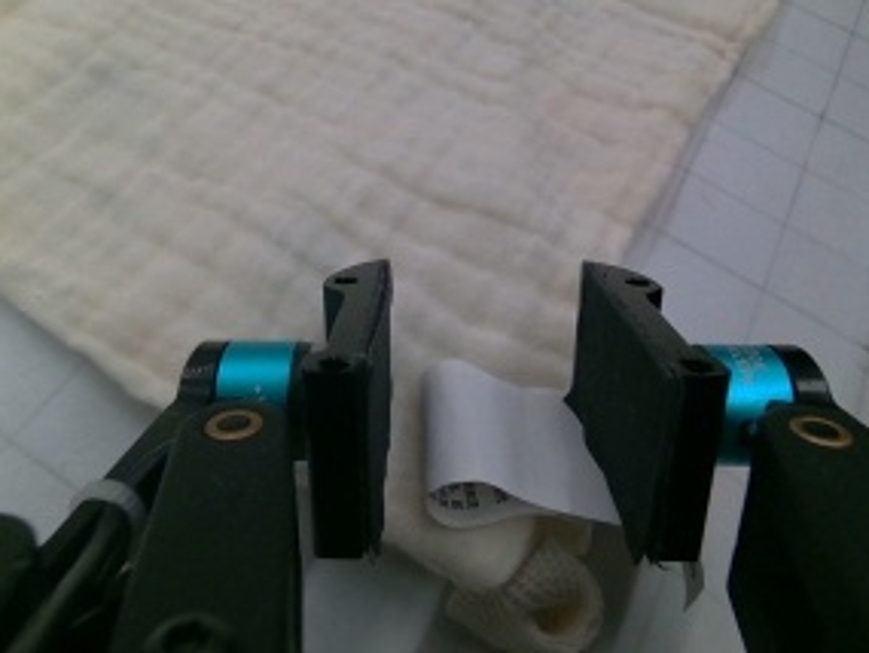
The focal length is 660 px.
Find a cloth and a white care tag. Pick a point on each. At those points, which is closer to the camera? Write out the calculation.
Cloth: at (184, 111), depth ~ 13.6 cm
White care tag: at (507, 459), depth ~ 8.6 cm
Depths: 8.6 < 13.6
Closer to the camera: white care tag
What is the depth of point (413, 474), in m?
0.090
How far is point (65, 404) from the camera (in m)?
0.103
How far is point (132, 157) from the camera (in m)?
0.128
